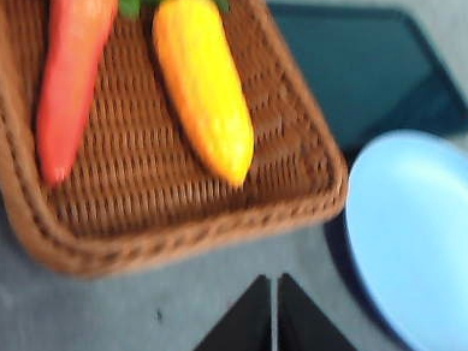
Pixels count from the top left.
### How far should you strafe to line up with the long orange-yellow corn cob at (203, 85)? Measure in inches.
Looks like 1.8 inches to the left.

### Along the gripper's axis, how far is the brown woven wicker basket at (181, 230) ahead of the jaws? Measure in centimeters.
The brown woven wicker basket at (181, 230): 14.2 centimeters.

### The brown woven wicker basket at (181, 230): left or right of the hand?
Left.

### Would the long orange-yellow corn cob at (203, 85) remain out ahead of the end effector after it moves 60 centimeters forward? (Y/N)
N

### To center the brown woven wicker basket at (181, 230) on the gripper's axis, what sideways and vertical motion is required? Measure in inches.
The gripper should go 1.9 inches to the left and 2.4 inches down.

